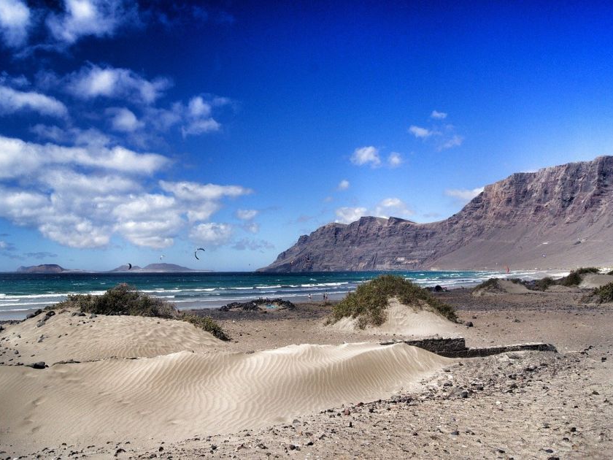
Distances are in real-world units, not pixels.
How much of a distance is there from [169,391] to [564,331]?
1622 cm

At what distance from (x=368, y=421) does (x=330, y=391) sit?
3132mm

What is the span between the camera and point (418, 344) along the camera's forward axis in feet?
41.1

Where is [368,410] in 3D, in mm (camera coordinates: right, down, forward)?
(1042, 3020, 6868)

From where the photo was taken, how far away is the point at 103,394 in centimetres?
893

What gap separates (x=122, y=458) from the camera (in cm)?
582

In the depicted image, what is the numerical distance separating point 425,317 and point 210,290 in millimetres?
43828

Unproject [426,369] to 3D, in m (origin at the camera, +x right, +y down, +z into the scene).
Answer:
(3.08, 3.60, 10.56)

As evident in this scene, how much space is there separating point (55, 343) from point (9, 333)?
3.52 metres

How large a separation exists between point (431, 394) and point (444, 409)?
149 centimetres

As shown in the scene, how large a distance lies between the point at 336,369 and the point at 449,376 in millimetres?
2604

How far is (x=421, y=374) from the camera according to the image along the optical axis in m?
10.2

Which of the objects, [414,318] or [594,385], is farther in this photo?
[414,318]

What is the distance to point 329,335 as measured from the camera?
18.5 meters

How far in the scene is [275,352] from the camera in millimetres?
11062

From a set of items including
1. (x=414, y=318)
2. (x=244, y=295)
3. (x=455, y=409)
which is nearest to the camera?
(x=455, y=409)

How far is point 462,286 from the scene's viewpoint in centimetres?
5938

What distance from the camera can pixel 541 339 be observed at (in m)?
15.8

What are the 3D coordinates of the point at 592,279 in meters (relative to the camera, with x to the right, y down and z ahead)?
(28.41, 4.94, 40.86)

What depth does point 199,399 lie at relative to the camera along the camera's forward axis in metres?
8.65

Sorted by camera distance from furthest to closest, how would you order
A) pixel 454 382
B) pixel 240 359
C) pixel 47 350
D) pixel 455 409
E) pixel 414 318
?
pixel 414 318, pixel 47 350, pixel 240 359, pixel 454 382, pixel 455 409

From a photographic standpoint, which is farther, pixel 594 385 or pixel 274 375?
pixel 274 375

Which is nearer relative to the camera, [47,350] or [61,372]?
[61,372]
